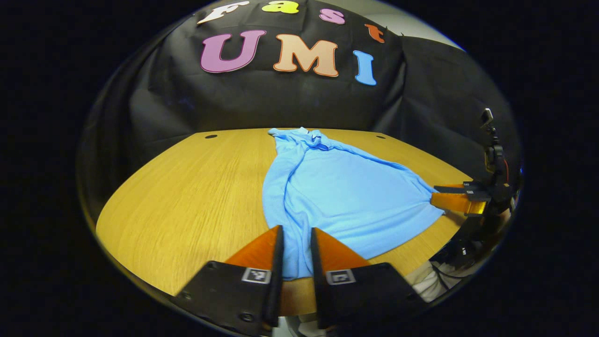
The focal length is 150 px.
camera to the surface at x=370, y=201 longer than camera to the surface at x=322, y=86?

nope

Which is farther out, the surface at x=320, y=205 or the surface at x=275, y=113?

The surface at x=275, y=113.

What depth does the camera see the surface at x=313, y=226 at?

I'd estimate 0.158 m.

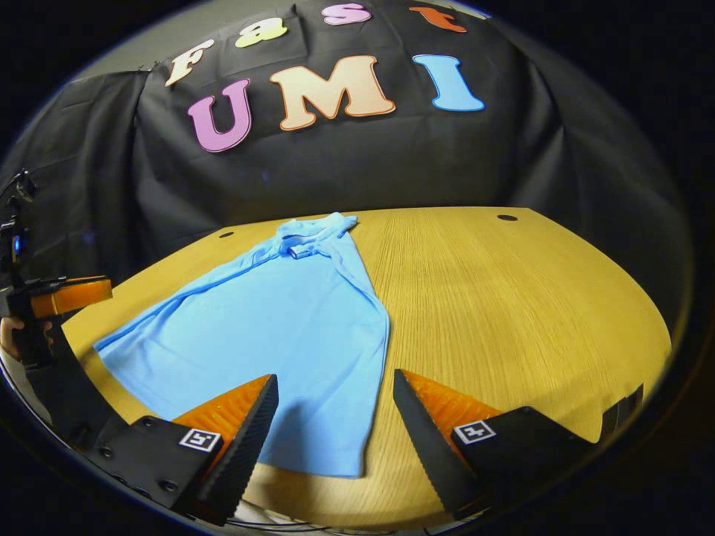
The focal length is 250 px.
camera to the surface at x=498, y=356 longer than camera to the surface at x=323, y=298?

nope

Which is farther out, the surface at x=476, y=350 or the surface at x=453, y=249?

The surface at x=453, y=249.

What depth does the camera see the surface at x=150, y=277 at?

I'd estimate 0.423 m.

